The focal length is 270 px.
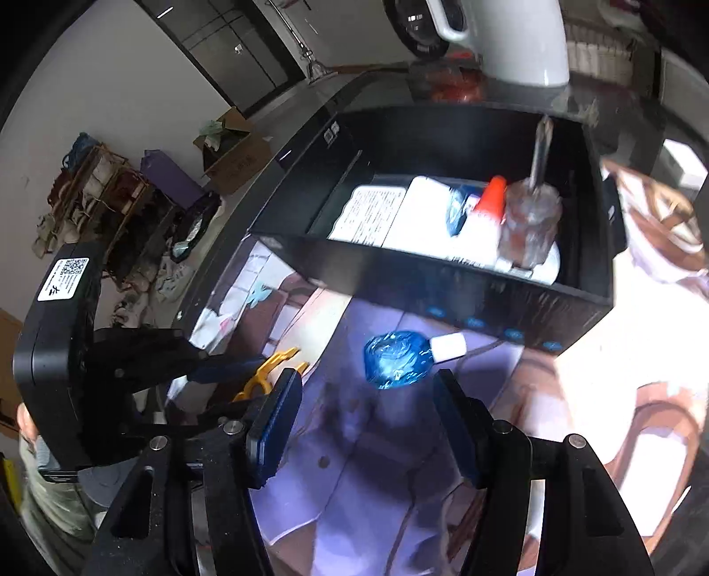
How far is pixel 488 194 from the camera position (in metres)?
0.133

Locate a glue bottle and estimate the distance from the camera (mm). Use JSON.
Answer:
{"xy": [487, 208], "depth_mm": 130}

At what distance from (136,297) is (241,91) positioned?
179.3cm

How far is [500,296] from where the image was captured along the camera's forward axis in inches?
3.63

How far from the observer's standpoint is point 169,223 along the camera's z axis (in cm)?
119.1

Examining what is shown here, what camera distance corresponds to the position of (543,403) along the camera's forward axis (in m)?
0.114

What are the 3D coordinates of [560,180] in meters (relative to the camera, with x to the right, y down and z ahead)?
(0.129, -0.085, 0.132)

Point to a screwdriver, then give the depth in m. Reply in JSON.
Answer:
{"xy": [531, 212], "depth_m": 0.092}

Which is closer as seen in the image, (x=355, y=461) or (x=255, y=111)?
(x=355, y=461)

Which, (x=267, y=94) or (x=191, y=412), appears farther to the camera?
(x=267, y=94)

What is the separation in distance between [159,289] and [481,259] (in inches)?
53.67

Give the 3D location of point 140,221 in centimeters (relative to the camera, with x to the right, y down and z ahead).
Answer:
(-129.0, -49.0, 108.8)

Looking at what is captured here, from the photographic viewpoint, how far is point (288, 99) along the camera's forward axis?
1.758 m

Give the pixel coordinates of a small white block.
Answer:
[683, 163]

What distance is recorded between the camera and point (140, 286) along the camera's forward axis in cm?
115.7

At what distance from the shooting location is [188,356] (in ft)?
0.487

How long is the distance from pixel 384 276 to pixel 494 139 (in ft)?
0.382

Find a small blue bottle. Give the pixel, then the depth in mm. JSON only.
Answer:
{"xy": [399, 361], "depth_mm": 142}

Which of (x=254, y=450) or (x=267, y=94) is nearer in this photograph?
(x=254, y=450)

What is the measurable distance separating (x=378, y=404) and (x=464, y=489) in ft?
0.230

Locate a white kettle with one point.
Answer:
[509,35]

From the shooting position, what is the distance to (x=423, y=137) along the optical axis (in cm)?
15.8
